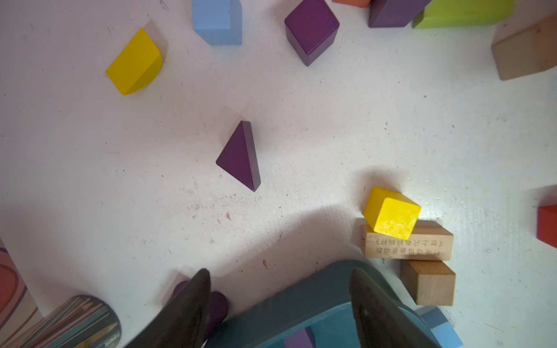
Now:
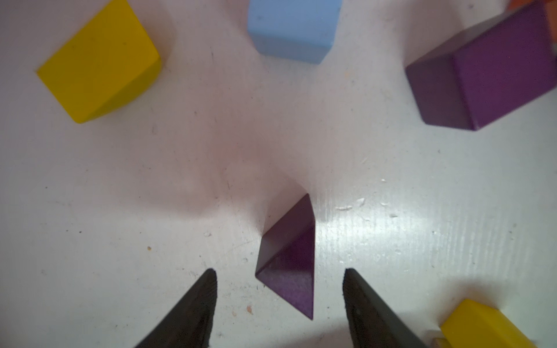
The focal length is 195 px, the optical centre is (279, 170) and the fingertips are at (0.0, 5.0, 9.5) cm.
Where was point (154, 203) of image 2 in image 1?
[164, 144]
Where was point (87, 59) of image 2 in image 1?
[128, 60]
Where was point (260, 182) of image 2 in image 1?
[221, 119]
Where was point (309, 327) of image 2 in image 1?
[271, 226]
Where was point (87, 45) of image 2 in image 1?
[128, 54]
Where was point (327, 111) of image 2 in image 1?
[251, 70]
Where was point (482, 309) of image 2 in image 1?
[388, 193]
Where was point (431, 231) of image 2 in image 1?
[332, 136]
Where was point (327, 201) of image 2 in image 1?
[262, 126]
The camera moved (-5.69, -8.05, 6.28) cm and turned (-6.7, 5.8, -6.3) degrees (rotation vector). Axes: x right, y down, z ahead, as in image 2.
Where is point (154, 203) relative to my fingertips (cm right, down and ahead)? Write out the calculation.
Same point in image 1: (164, 144)
Lens distortion: small
Corrected for the turn = (164, 144) rotated by (6.7, -5.8, 6.3) degrees = (137, 103)
Parallax in y = 103 - 203 = -100 px
Pixels from centre = 103 - 170 = -67 px
Depth = (focal length * move down - pixels from centre * move ahead) / parallax = (195 * (-8.05) - (-67) * 6.28) / (-100) = (-1569.75 - (-420.76)) / (-100) = -1148.99 / (-100) = 11.5 cm
Right of the camera = (x - centre x) * depth / focal length = (154 - 279) * 11.5 / 195 = -7.4 cm
Down from the camera = (y - centre y) * depth / focal length = (203 - 170) * 11.5 / 195 = 1.9 cm
Offset = (right, down, depth) - fingertips = (-7.4, 1.9, 11.5) - (0.0, 5.0, 9.5) = (-7.4, -3.1, 2.0) cm
Would the fingertips close on that exact spot? no
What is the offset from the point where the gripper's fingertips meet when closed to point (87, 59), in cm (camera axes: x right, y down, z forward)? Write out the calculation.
Same point in image 1: (128, 60)
Lens distortion: small, but non-square pixels can throw off triangulation
Depth: about 8.2 cm
Right of the camera: about -8.1 cm
Down from the camera: about -4.4 cm
Offset = (right, down, depth) - fingertips = (-8.1, -4.4, 8.2) - (0.0, 5.0, 9.5) = (-8.1, -9.4, -1.3) cm
Would the fingertips close on that exact spot? no
